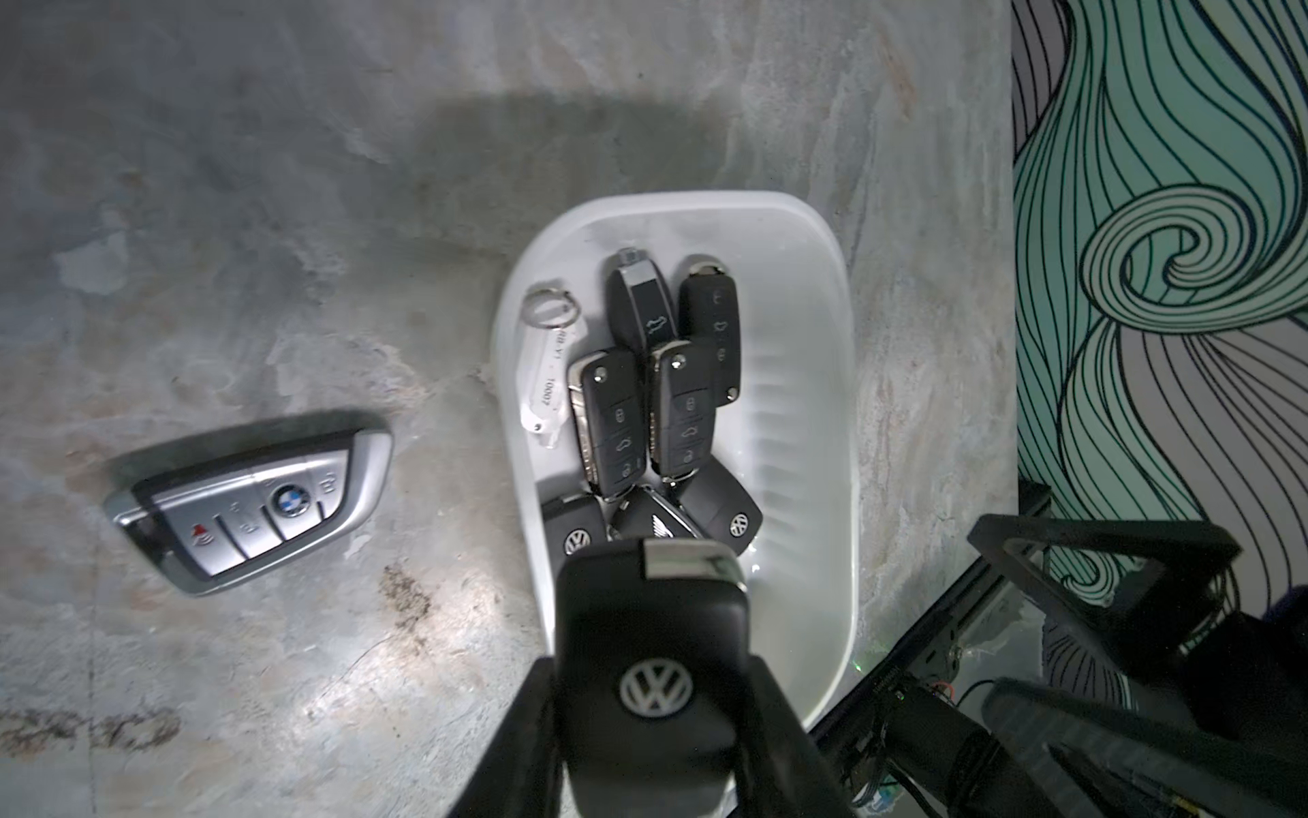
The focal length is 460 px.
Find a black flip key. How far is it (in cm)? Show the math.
Location: (710, 495)
Edge pixels: (697, 527), (743, 487)
Size in the image = √((743 − 697)² + (527 − 487)²) = 61 px
True size ≈ 3.4 cm
Distance = focal length × true size ÷ size in the image = 460 × 3.4 ÷ 61 = 25.6 cm
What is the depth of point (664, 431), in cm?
21.4
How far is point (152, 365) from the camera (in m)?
0.148
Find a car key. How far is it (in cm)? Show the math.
Location: (601, 376)
Edge pixels: (598, 352), (621, 493)
Size in the image = √((621 − 598)² + (493 − 352)²) = 143 px
True size ≈ 6.5 cm
Distance = focal length × true size ÷ size in the image = 460 × 6.5 ÷ 143 = 20.9 cm
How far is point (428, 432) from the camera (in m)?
0.191
